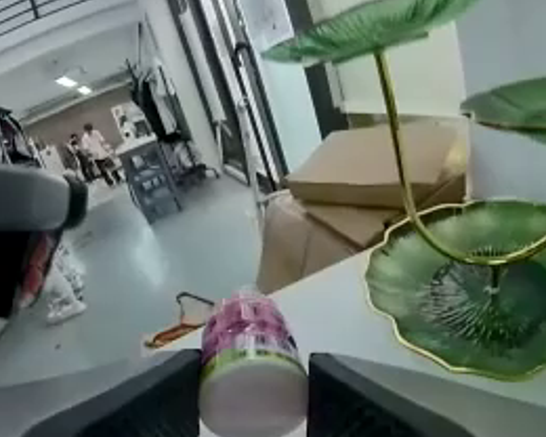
The small pink-labelled bottle at column 248, row 345 appears at a camera distance of 0.11 m.
Relative to the camera, the spot at pixel column 229, row 127 sits at a depth of 3.06 m.
Of the spot at pixel column 108, row 158 and the spot at pixel column 99, row 316, the one sitting further away is the spot at pixel column 108, row 158.
